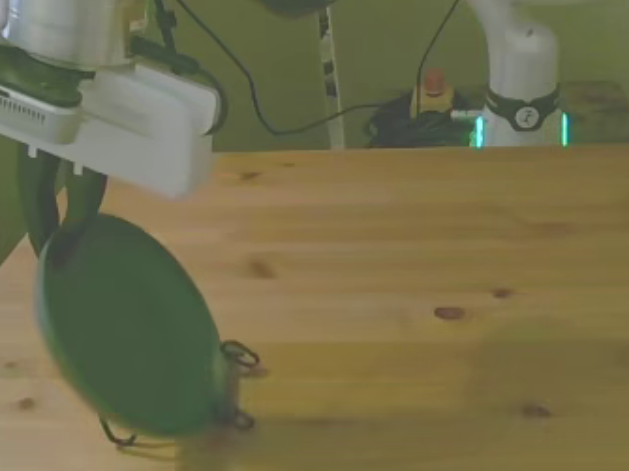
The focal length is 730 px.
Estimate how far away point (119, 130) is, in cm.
47.1
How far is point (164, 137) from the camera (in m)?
0.47
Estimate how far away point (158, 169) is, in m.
0.48
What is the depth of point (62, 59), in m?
0.43
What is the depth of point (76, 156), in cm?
48.8
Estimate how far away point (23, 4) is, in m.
0.42
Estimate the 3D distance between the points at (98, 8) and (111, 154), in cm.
9.9
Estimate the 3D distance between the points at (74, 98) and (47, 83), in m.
0.02
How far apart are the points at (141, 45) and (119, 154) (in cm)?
7.4
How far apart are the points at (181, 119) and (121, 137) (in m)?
0.05
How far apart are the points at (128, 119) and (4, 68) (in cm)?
8.8
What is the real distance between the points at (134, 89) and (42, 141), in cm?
8.6
